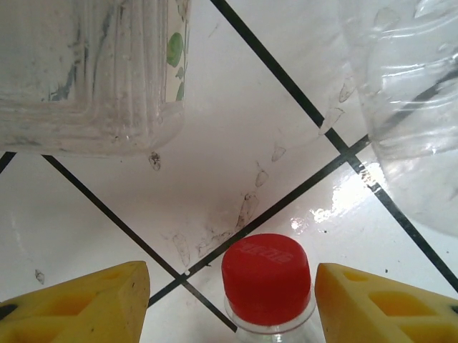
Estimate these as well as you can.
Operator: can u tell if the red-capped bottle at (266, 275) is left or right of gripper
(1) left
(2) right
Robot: 2
